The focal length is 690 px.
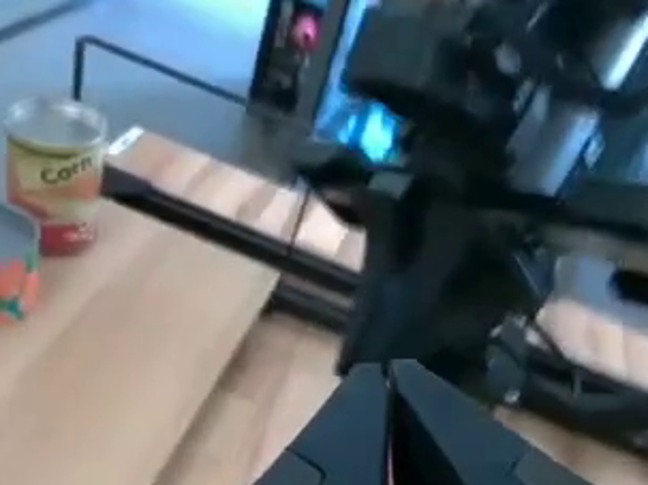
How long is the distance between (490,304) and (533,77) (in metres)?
0.089

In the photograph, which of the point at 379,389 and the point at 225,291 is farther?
the point at 225,291

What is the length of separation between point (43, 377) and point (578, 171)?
336 mm

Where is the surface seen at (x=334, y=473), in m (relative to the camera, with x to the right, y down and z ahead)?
(0.001, 0.023, 0.068)

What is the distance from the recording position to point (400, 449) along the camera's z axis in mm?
87

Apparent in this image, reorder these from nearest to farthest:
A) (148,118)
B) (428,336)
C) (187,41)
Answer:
(428,336) < (148,118) < (187,41)

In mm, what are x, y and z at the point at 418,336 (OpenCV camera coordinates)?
(36, 36, 264)

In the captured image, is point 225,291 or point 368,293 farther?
point 225,291

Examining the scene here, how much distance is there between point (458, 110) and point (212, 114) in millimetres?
2391

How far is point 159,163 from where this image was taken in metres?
0.704

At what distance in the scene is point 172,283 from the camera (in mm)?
529

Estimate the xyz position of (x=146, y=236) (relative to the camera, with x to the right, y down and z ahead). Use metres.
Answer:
(-0.144, -0.005, 0.563)

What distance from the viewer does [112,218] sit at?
568 millimetres

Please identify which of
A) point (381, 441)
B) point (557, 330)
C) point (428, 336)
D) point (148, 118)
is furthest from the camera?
point (148, 118)

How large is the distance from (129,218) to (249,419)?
0.645ft

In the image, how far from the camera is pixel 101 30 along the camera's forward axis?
2.897 m

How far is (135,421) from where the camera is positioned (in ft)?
1.387

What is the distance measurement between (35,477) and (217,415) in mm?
148

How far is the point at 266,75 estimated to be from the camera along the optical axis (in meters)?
2.496

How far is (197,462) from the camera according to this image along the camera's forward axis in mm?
462

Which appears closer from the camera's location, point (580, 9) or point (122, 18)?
point (580, 9)

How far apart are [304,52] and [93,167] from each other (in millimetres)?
2009

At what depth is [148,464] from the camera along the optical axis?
1.320 feet
